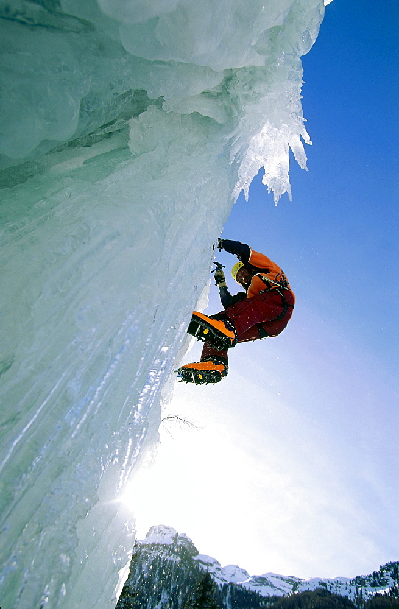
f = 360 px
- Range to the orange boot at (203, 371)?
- 2.06 m
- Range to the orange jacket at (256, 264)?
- 2.28 m
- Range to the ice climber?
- 2.01 m
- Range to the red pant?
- 2.03 m
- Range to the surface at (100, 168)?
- 1.50 m
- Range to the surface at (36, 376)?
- 1.03 m
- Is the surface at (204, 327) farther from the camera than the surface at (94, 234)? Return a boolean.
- true
